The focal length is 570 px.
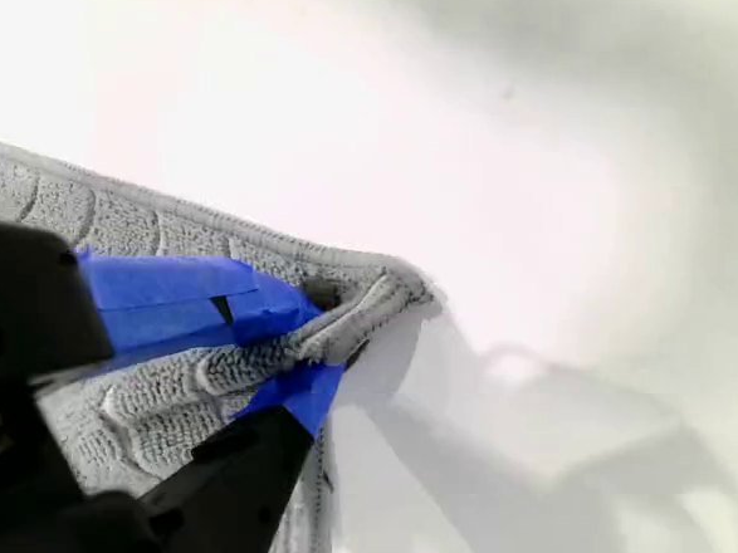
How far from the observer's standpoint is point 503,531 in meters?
0.141

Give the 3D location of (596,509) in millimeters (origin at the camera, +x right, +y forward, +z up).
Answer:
(53, 133, -54)

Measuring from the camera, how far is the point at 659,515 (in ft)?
0.420

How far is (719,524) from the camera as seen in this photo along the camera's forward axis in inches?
4.87

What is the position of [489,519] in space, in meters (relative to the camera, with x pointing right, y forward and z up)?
(0.030, 0.142, -0.061)

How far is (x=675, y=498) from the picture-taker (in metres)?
0.126

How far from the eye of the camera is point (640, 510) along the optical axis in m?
0.129

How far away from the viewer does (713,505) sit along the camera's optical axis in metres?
0.123

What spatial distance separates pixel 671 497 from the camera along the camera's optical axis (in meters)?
0.126

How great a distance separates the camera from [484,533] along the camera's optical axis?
0.143 meters

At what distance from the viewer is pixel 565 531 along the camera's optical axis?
0.136 meters

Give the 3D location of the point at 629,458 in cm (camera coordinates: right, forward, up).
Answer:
(5.9, 12.7, -4.1)
